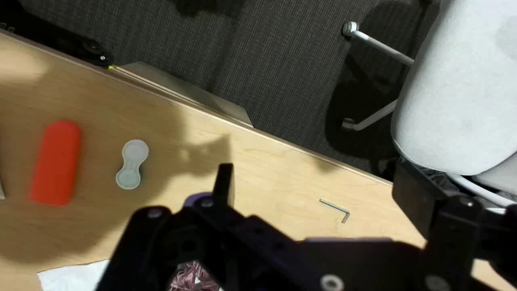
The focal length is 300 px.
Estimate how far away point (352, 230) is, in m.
0.481
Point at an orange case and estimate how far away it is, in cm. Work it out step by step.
Position in the image: (56, 165)
Endpoints: (48, 203), (67, 121)
Size in the image = √((67 − 48)² + (203 − 121)²) = 84 px
True size ≈ 10.6 cm
Depth = focal length × true size ÷ size in the image = 300 × 10.6 ÷ 84 = 37.9 cm
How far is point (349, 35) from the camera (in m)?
1.141
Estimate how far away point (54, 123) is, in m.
0.346
